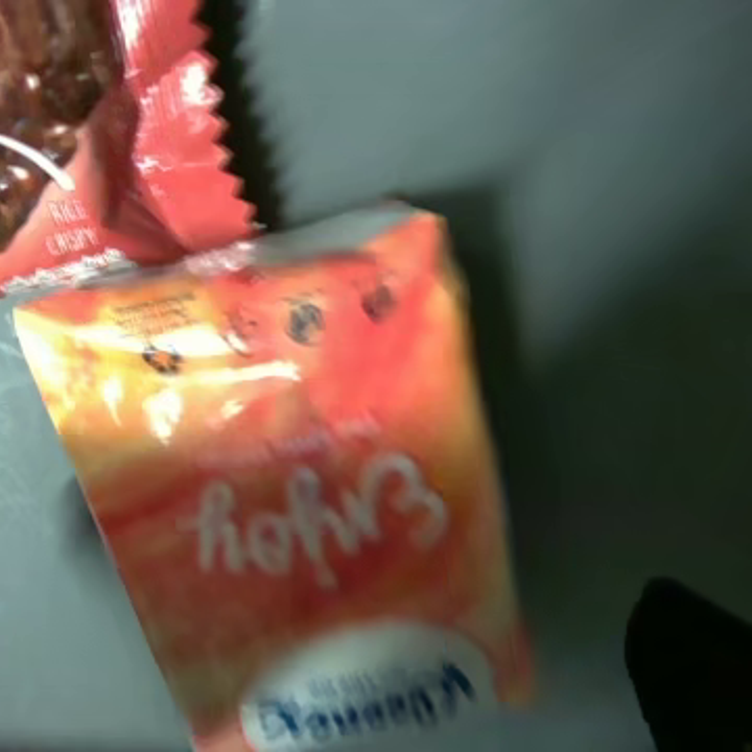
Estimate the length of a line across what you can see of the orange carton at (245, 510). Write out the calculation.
Physical size ≈ 5.0 cm
Edges: (109, 548), (488, 445)
Size in the image = √((488 - 109)² + (548 - 445)²) = 393 px
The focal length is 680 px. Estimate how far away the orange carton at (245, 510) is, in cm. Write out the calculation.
Distance = focal length · physical size / size in the image = 680 · 5.0 / 393 = 8.7 cm
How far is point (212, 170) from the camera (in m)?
0.091
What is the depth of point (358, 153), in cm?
9.8
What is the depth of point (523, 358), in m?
0.108
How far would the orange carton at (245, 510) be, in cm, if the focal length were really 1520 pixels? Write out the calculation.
Distance = focal length · physical size / size in the image = 1520 · 5.0 / 393 = 19.3 cm
